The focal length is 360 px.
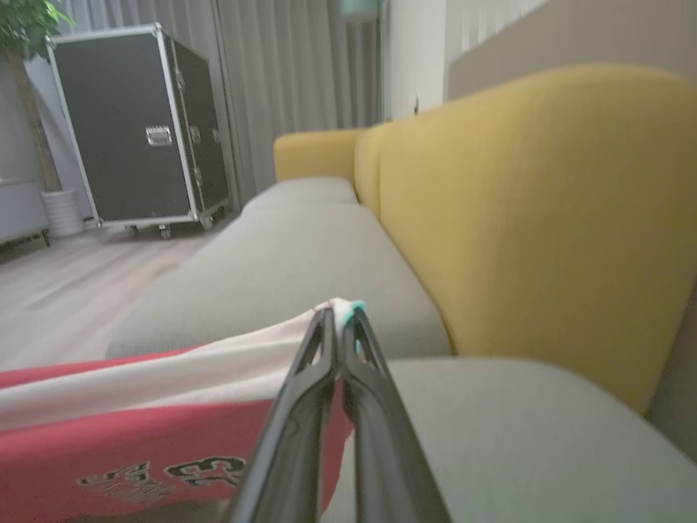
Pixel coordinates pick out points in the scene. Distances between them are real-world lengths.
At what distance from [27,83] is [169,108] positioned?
138.7 centimetres

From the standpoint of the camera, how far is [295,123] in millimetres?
3453

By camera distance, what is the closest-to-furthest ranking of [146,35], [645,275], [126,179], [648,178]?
1. [648,178]
2. [645,275]
3. [146,35]
4. [126,179]

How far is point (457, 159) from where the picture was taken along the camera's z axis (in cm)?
59.2

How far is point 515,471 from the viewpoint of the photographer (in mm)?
247

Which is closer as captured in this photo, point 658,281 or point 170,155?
point 658,281

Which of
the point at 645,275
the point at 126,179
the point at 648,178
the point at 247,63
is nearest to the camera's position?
the point at 648,178

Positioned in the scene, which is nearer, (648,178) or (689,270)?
(648,178)

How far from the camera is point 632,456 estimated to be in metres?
0.266

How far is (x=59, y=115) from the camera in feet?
9.986

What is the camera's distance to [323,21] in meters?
3.242

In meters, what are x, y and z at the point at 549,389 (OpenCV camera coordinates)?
(0.199, 0.127, 0.349)

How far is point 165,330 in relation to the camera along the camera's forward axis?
1.801ft

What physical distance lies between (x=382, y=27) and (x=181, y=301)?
3.258m

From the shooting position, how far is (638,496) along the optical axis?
0.753 ft

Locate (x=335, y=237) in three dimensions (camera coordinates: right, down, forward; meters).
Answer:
(-0.036, -0.061, 0.954)

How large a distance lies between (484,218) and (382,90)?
325.9cm

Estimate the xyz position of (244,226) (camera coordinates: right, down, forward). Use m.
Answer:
(-0.341, -0.114, 1.171)

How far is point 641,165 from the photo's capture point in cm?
43.6

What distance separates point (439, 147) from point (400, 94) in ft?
6.980

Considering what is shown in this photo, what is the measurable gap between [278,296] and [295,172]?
7.454 feet

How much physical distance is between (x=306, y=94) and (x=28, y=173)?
242.6 centimetres

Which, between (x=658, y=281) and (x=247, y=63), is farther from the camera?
(x=247, y=63)
